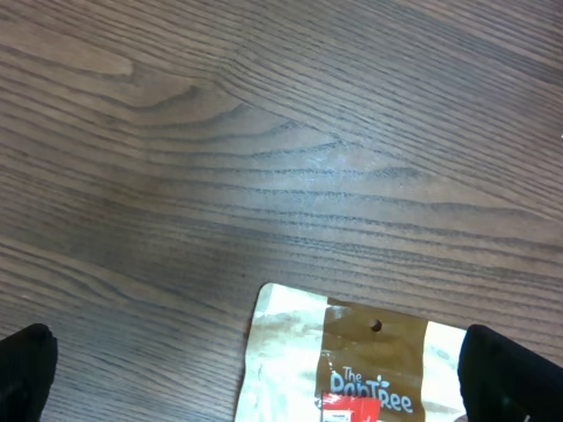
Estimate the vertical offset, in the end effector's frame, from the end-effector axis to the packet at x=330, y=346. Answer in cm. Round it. 11 cm down
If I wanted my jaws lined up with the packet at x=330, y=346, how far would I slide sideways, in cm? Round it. 5 cm right
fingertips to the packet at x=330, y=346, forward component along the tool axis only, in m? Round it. 0.11 m
